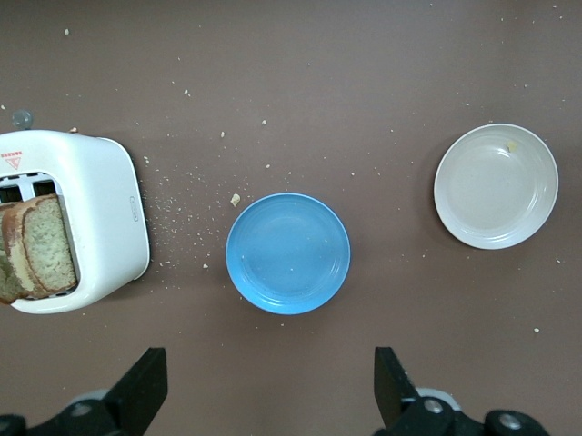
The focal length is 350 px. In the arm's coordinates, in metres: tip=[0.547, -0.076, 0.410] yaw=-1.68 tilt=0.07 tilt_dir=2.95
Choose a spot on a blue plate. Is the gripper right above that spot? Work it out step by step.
Blue plate: pixel (287, 244)
Where the gripper would land: (289, 221)
Offset right in the picture ≈ -0.003 m
Offset up in the picture ≈ -0.039 m
Picture right, in the arm's axes = (cos(yaw), sin(yaw)) = (cos(-1.68), sin(-1.68)) = (-0.109, -0.994)
Picture up, in the arm's axes = (-sin(yaw), cos(yaw)) = (0.994, -0.109)
Move = offset right × picture right + offset up × picture up = -0.003 × (-0.109, -0.994) + (-0.039) × (0.994, -0.109) = (-0.038, 0.007) m
Target = tip + move = (0.547, -0.076) + (-0.038, 0.007) = (0.509, -0.069) m
Length of the move = √((-0.038)² + 0.007²) = 0.039 m
Lined up (within 0.02 m)? 0.039 ≥ 0.02, so no
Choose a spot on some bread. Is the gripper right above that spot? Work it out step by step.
Bread: pixel (37, 249)
Where the gripper would land: (289, 221)
Offset right in the picture ≈ -0.266 m
Offset up in the picture ≈ 0.006 m, ignoring height (the point only appears below the landing spot because of the viewpoint)
Picture right, in the arm's axes = (cos(yaw), sin(yaw)) = (cos(-1.68), sin(-1.68)) = (-0.109, -0.994)
Picture up, in the arm's axes = (-sin(yaw), cos(yaw)) = (0.994, -0.109)
Move = offset right × picture right + offset up × picture up = -0.266 × (-0.109, -0.994) + 0.006 × (0.994, -0.109) = (0.035, 0.264) m
Target = tip + move = (0.547, -0.076) + (0.035, 0.264) = (0.582, 0.188) m
Length of the move = √(0.035² + 0.264²) = 0.266 m
Lined up (within 0.02 m)? 0.266 ≥ 0.02, so no
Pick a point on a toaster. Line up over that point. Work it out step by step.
Toaster: pixel (89, 172)
Where the gripper would land: (289, 221)
Offset right in the picture ≈ -0.240 m
Offset up in the picture ≈ 0.087 m
Picture right, in the arm's axes = (cos(yaw), sin(yaw)) = (cos(-1.68), sin(-1.68)) = (-0.109, -0.994)
Picture up, in the arm's axes = (-sin(yaw), cos(yaw)) = (0.994, -0.109)
Move = offset right × picture right + offset up × picture up = -0.240 × (-0.109, -0.994) + 0.087 × (0.994, -0.109) = (0.113, 0.229) m
Target = tip + move = (0.547, -0.076) + (0.113, 0.229) = (0.660, 0.153) m
Length of the move = √(0.113² + 0.229²) = 0.255 m
Lined up already (within 0.02 m)? 0.255 ≥ 0.02, so no
